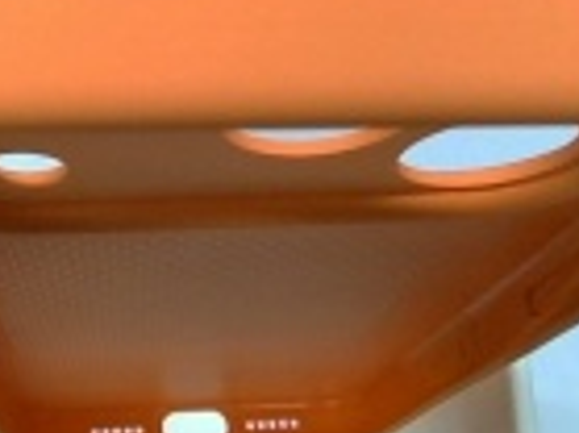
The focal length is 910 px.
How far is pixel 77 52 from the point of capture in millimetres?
47

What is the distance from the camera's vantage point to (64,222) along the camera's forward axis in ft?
0.24

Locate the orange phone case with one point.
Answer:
[318,172]

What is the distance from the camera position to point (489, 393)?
0.15 metres

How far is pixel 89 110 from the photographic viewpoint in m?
0.05

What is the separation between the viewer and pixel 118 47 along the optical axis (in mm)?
47

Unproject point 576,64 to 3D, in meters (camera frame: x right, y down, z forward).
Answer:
(0.015, -0.008, 0.051)

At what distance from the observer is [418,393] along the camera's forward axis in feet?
0.50

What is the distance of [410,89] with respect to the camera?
0.161 ft

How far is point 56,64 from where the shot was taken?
0.05 meters

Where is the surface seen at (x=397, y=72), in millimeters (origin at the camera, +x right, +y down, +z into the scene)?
(6, -8, 49)
